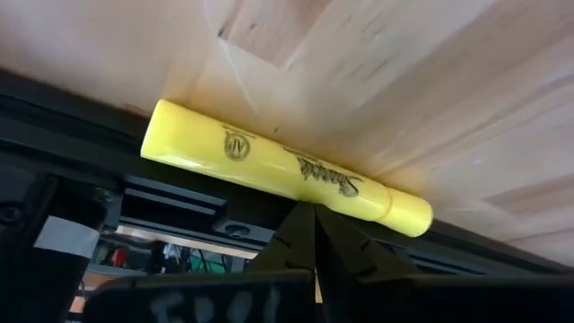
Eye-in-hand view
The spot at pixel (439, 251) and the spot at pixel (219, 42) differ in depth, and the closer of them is the spot at pixel (219, 42).
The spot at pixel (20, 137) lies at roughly 77 millimetres from the camera.
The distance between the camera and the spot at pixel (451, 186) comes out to 123 millimetres.
